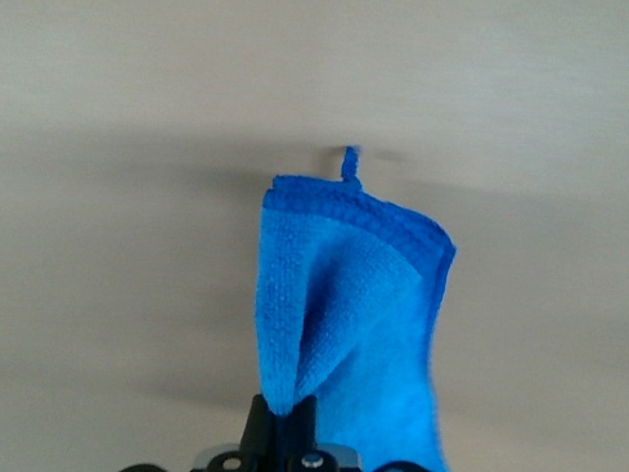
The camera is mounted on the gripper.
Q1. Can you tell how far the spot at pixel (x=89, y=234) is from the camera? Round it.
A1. 32 centimeters.

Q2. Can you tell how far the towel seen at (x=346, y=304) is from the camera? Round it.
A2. 15 centimeters.

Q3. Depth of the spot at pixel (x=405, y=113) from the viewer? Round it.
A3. 28 centimeters.

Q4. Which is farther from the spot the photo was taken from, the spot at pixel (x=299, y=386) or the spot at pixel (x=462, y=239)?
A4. The spot at pixel (x=462, y=239).

